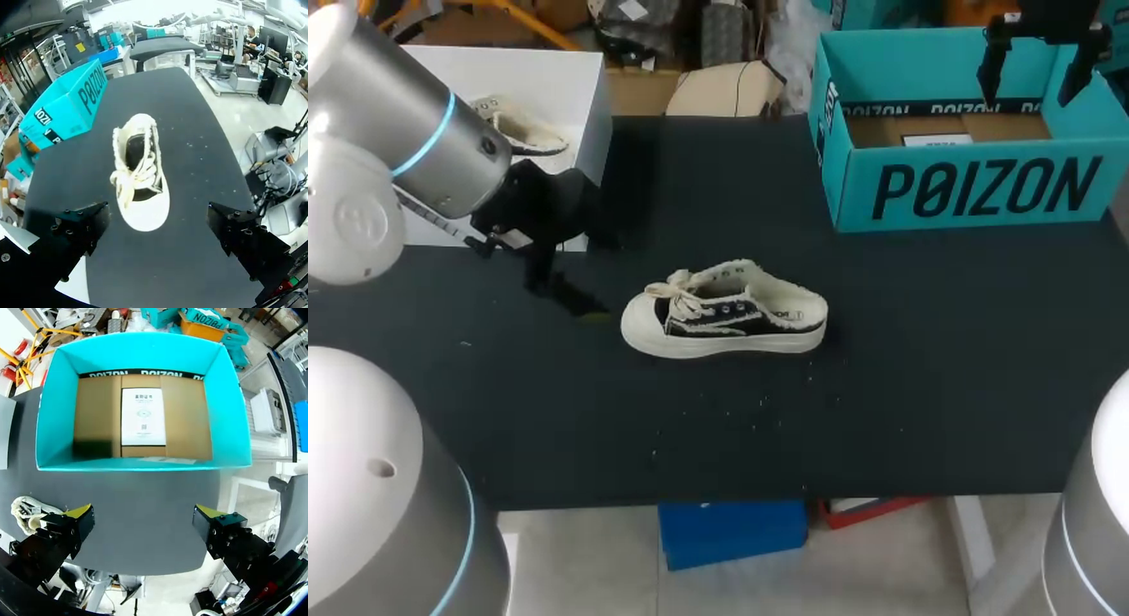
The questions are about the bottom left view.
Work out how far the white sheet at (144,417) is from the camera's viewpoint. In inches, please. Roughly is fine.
13 inches
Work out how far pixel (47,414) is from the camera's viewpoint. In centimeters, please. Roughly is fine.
20 centimeters
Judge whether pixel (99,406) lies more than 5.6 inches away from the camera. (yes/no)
Yes
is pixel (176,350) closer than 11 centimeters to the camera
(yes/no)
No
